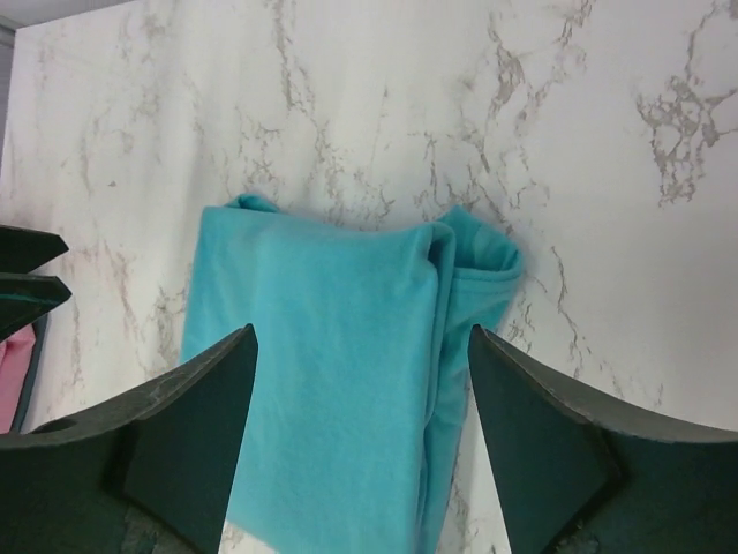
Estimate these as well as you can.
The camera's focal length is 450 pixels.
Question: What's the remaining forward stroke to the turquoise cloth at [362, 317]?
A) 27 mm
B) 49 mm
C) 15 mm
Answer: B) 49 mm

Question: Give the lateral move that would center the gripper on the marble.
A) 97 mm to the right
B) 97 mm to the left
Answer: A) 97 mm to the right

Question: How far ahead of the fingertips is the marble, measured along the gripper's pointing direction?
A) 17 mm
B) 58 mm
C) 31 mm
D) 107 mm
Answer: D) 107 mm

